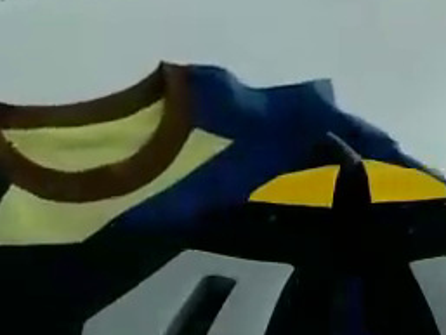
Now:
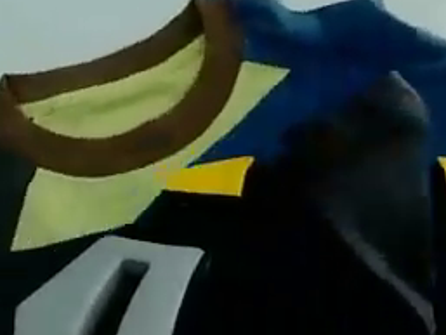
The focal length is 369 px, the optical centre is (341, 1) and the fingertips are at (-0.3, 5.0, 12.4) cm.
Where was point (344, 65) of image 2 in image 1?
[281, 143]
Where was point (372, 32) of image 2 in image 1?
[311, 117]
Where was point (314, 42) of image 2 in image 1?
[259, 119]
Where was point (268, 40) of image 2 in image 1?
[219, 112]
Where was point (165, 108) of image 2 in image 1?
[121, 157]
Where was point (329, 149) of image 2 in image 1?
[245, 223]
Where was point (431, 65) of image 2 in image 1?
[363, 153]
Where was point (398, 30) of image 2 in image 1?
[336, 119]
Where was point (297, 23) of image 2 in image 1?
[247, 100]
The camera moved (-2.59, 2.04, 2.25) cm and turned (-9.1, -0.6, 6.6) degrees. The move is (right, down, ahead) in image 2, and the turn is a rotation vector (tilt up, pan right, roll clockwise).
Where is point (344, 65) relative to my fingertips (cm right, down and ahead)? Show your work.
In image 1: (281, 143)
Lens distortion: large, but it has little effect on this depth
Without the rotation = (281, 143) rotated by (9.1, 0.6, -6.6) degrees = (300, 84)
Parallax in x = 300 - 344 = -44 px
Pixels from centre = 300 - 341 = -41 px
Depth = (focal length * move right - pixels from centre * move ahead) / parallax = (369 * (-2.59) - (-41) * 2.25) / (-44) = (-955.71 - (-92.25)) / (-44) = -863.46 / (-44) = 19.6 cm
Right of the camera = (x - centre x) * depth / focal length = (344 - 341) * 19.6 / 369 = 0.2 cm
Down from the camera = (y - centre y) * depth / focal length = (65 - 1) * 19.6 / 369 = 3.4 cm
From the fingertips = (right, down, depth) - fingertips = (0.2, 3.4, 19.6) - (-0.3, 5.0, 12.4) = (0.5, -1.6, 7.2) cm
Between the fingers? no
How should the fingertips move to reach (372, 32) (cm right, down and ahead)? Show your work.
In image 1: (311, 117)
Lens distortion: small
Without the rotation = (311, 117) rotated by (9.1, 0.6, -6.6) degrees = (326, 58)
Parallax in x = 326 - 372 = -46 px
Pixels from centre = 326 - 341 = -15 px
Depth = (focal length * move right - pixels from centre * move ahead) / parallax = (369 * (-2.59) - (-15) * 2.25) / (-46) = (-955.71 - (-33.75)) / (-46) = -921.96 / (-46) = 20.0 cm
Right of the camera = (x - centre x) * depth / focal length = (372 - 341) * 20.0 / 369 = 1.7 cm
Down from the camera = (y - centre y) * depth / focal length = (32 - 1) * 20.0 / 369 = 1.7 cm
From the fingertips = (right, down, depth) - fingertips = (1.7, 1.7, 20.0) - (-0.3, 5.0, 12.4) = (2.0, -3.3, 7.6) cm
Between the fingers? no
